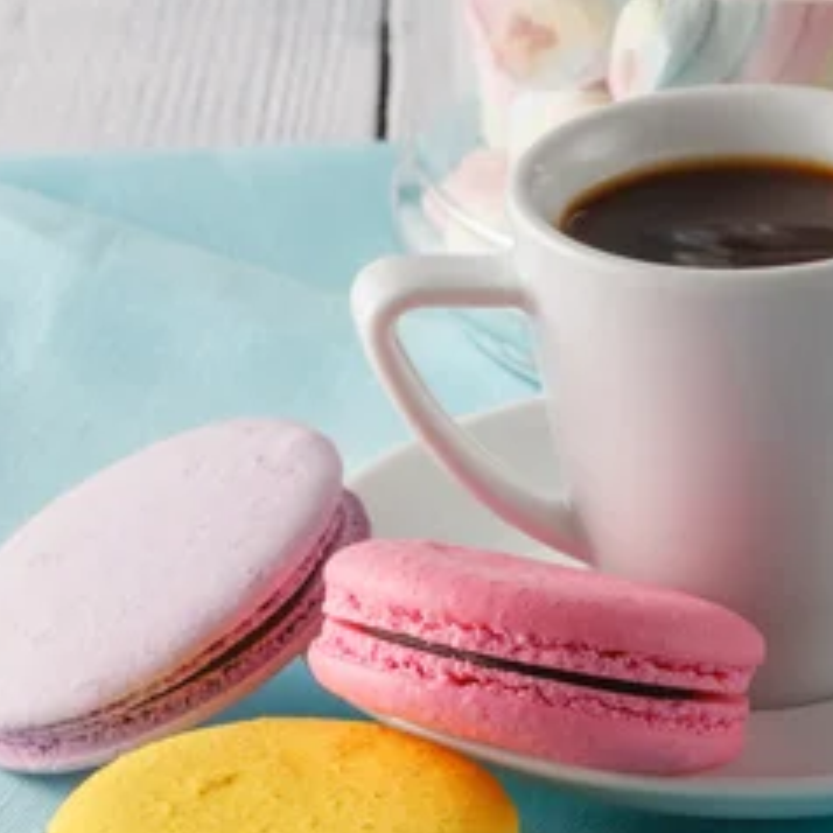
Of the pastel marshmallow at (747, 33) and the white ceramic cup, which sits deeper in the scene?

pastel marshmallow

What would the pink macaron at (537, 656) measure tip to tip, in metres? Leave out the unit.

0.053

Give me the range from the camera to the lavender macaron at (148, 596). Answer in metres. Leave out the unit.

0.594

